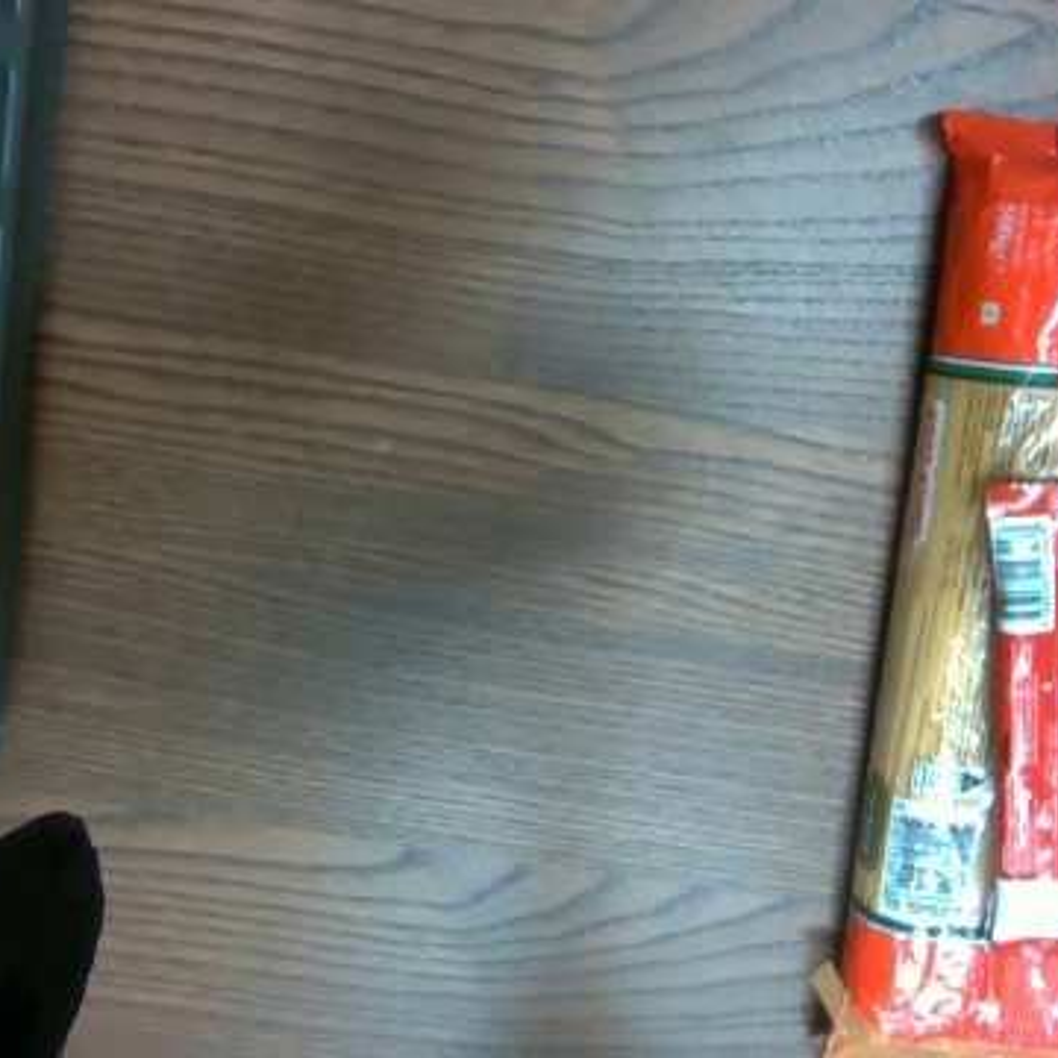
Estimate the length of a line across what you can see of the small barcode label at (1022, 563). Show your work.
Physical size ~ 3.2 cm
Edges: (1022, 518), (1022, 633)
Size in the image = 633 - 518 = 115 px
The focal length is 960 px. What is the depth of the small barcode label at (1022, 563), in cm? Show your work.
Distance = focal length * physical size / size in the image = 960 * 3.2 / 115 = 26.7 cm
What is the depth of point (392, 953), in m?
0.341
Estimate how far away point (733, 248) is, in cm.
27.5
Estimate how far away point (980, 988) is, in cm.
31.0
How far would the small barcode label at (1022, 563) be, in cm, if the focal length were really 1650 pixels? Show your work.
Distance = focal length * physical size / size in the image = 1650 * 3.2 / 115 = 45.9 cm
